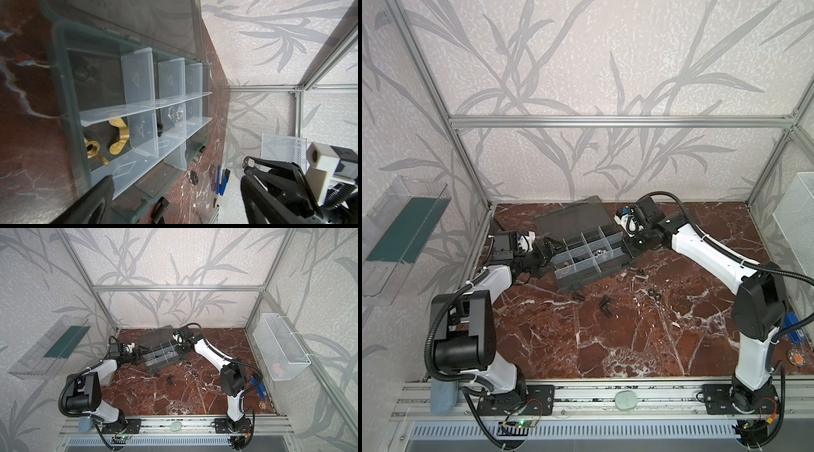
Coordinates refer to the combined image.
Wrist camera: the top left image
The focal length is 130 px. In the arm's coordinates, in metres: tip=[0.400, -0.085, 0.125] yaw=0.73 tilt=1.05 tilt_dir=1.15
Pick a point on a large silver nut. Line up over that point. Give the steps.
Large silver nut: at (247, 163)
Going straight down, the gripper lands at: (99, 151)
Error right in the image ~ 0.202 m
Error up in the image ~ -0.062 m
Image right, in the arm's axes = (cos(yaw), sin(yaw)) = (cos(0.73), sin(0.73)) = (0.745, 0.667)
Image up, in the arm's axes = (-sin(yaw), cos(yaw)) = (-0.667, 0.745)
Move = error right * image right + error up * image up = 0.202 * (0.745, 0.667) + (-0.062) * (-0.667, 0.745) = (0.192, 0.089) m
New position = tip + move = (0.400, -0.085) + (0.192, 0.089) = (0.592, 0.004) m
Distance to move = sqrt(0.192**2 + 0.089**2) = 0.212 m
Lined up already (within 0.02 m)? 0.212 >= 0.02, so no
